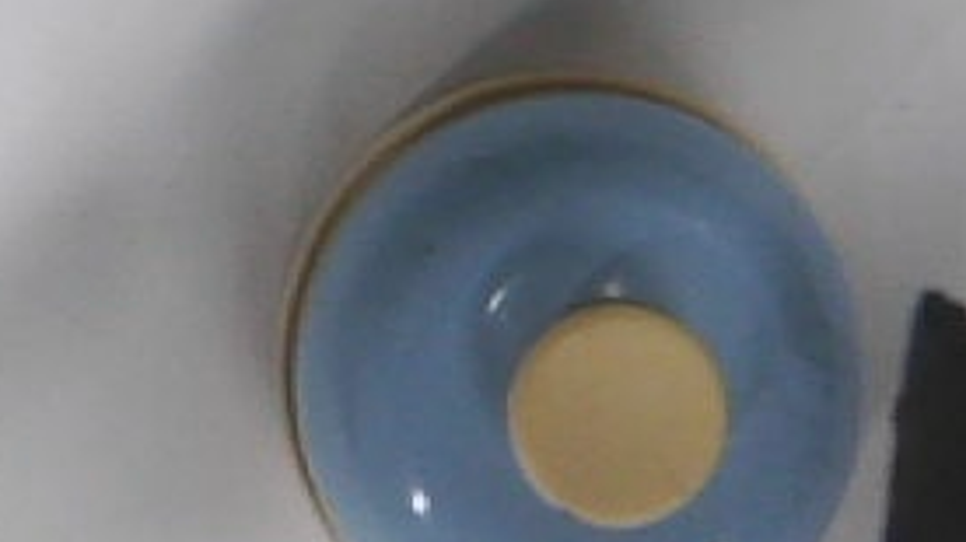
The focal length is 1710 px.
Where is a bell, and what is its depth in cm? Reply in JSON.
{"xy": [572, 382], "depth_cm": 15.8}
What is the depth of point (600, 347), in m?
0.158
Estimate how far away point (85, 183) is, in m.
0.196
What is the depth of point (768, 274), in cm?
16.5
